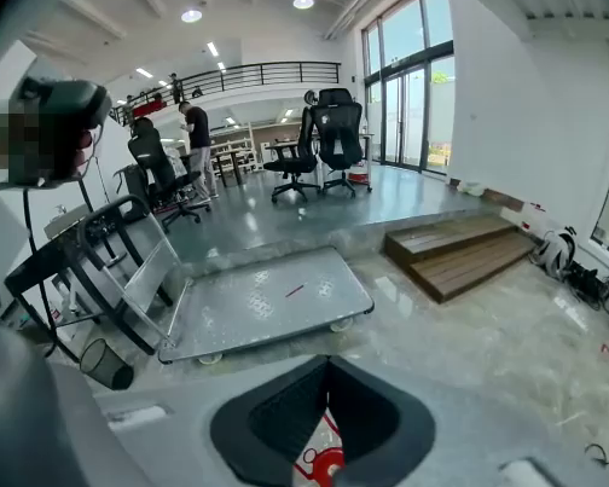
* **distance the flat metal cart at x=266, y=296 to point x=209, y=259:** 0.55m
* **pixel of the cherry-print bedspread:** Not in frame
